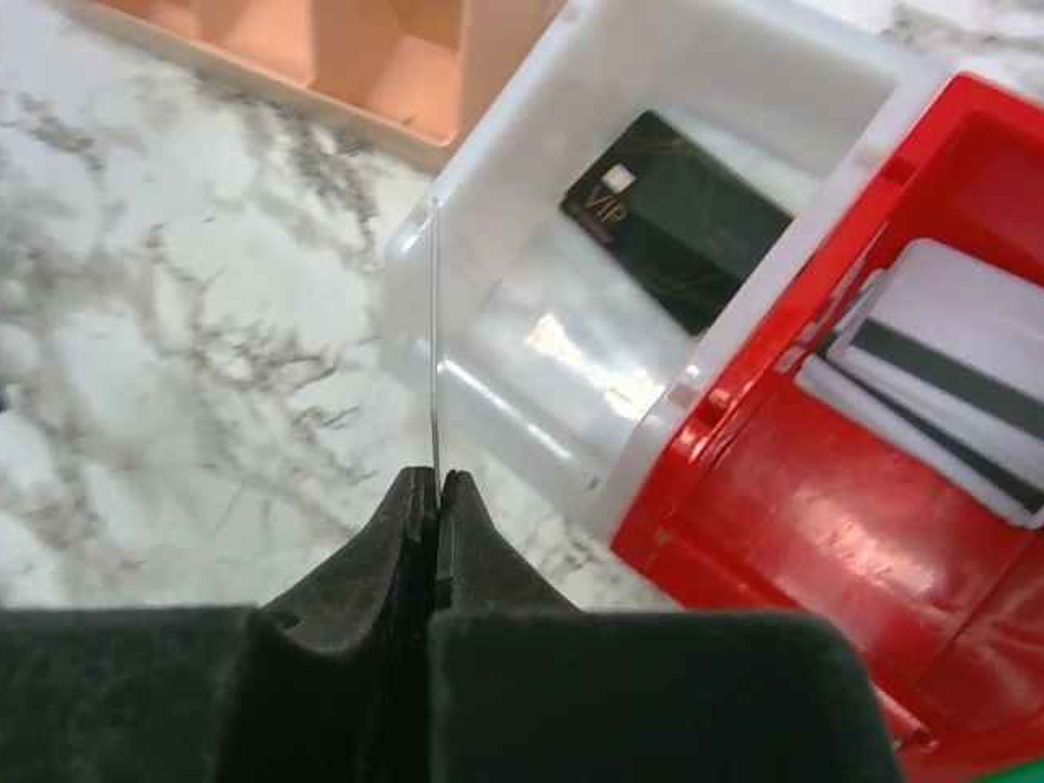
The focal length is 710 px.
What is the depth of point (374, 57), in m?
0.35
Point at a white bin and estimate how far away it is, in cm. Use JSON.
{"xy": [576, 379], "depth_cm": 30.3}
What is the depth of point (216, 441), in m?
0.36
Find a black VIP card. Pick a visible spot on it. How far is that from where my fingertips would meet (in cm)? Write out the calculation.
Where the fingertips would meet: pixel (442, 485), depth ≈ 14.9 cm
Black VIP card: pixel (677, 216), depth ≈ 29.5 cm
Forward = object depth − fingertip depth = 29.5 − 14.9 = 14.6 cm
Right of the fingertips ≈ 9.3 cm
Down from the fingertips ≈ -9.4 cm
Straight-line distance = √(forward² + right² + down²) = √(14.6² + 9.3² + (-9.4)²) = 19.7 cm
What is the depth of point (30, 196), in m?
0.43
